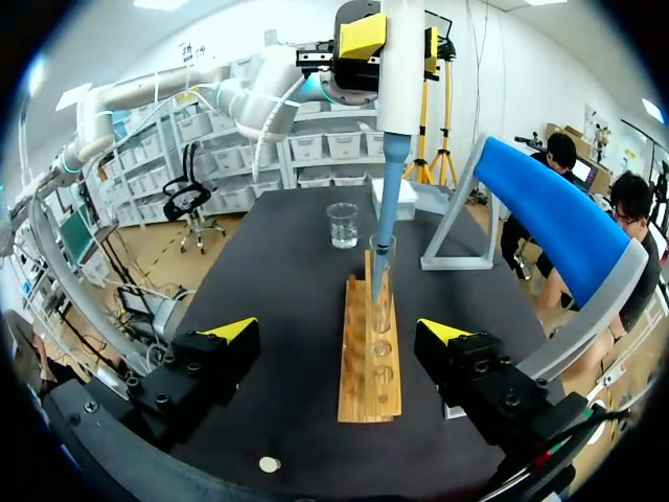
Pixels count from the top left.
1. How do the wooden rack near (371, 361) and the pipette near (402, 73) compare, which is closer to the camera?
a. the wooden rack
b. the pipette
b
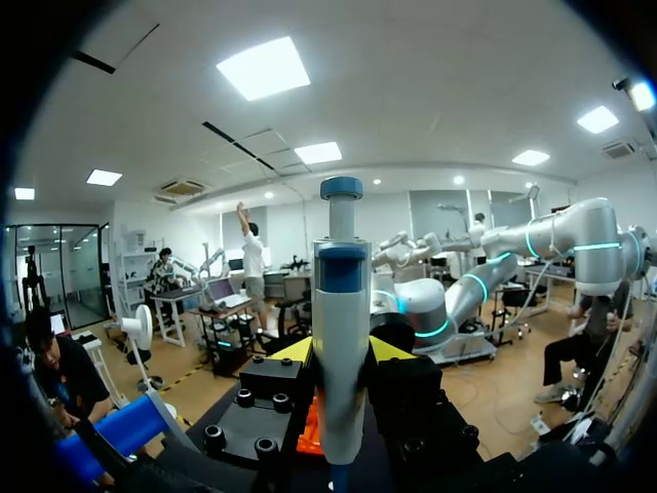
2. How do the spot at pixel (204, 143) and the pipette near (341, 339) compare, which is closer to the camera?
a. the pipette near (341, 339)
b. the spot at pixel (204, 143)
a
